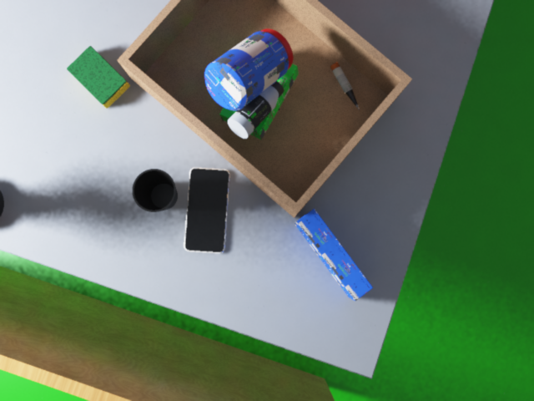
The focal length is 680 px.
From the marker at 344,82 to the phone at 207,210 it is 0.3 m.
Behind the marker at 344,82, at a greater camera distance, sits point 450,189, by 0.7 m.
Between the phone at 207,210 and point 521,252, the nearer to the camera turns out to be the phone at 207,210.
